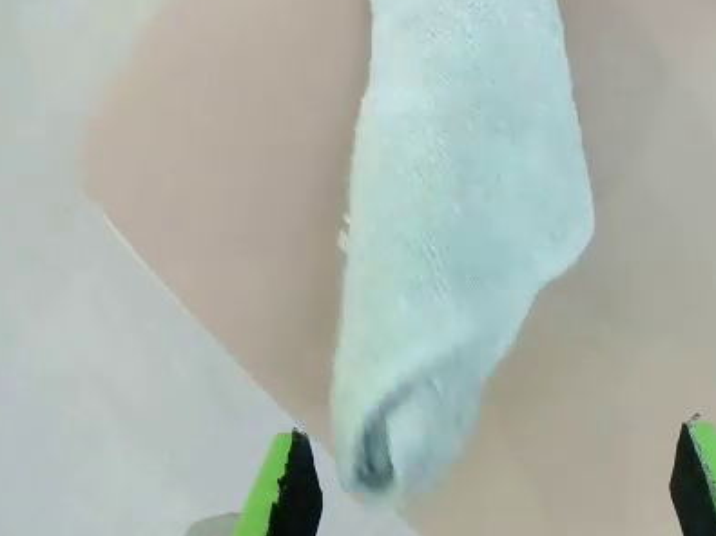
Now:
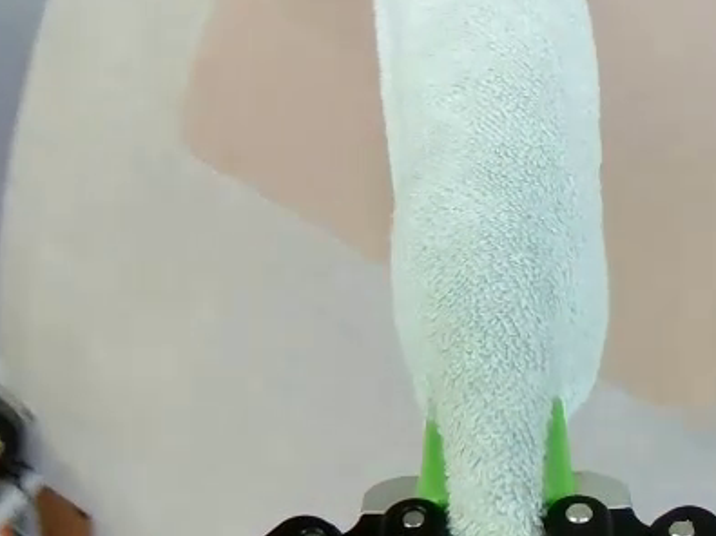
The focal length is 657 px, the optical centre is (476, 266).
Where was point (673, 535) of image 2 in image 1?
on the gripper
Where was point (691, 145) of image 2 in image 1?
out of view
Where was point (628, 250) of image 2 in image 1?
hidden
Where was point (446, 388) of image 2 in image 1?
moved
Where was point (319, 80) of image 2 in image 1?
[325, 143]
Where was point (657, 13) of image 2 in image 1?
out of view
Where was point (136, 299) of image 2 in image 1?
[7, 286]
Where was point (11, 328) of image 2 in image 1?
out of view
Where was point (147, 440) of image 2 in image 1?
out of view
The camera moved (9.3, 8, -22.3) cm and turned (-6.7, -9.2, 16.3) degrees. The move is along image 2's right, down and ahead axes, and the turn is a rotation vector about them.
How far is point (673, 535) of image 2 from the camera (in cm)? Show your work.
In image 1: it moves with the camera, so can't triangulate
Depth ≈ 10.3 cm
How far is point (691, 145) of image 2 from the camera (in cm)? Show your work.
In image 1: out of view, so can't triangulate
Depth ≈ 52.3 cm
